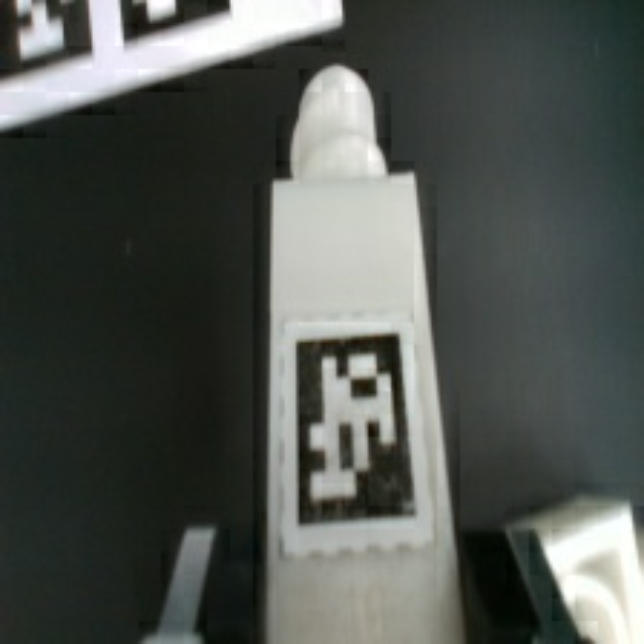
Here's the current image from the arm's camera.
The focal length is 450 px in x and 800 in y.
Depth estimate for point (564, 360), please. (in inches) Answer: 7.9 in from the camera.
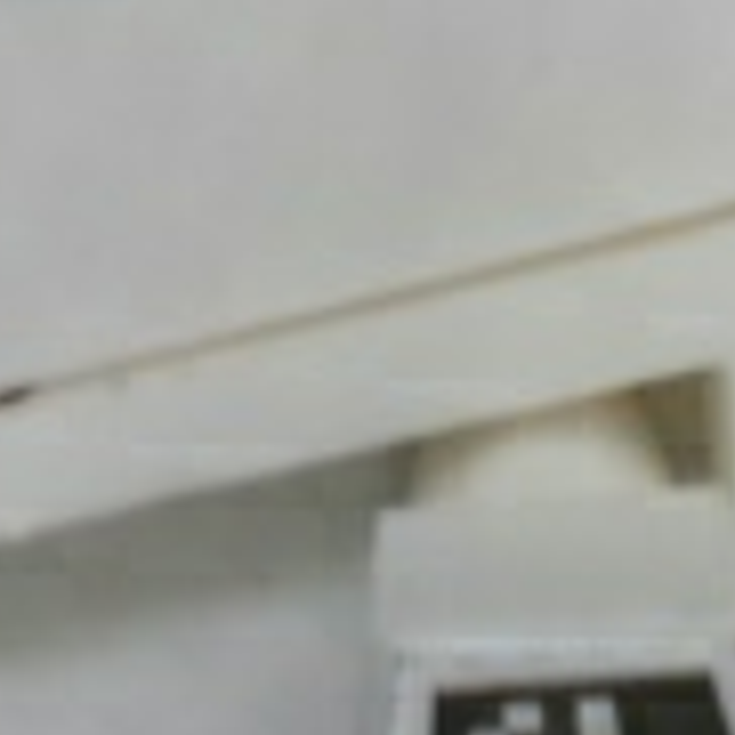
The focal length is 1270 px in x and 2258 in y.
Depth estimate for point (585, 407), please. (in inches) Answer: 4.7 in from the camera.
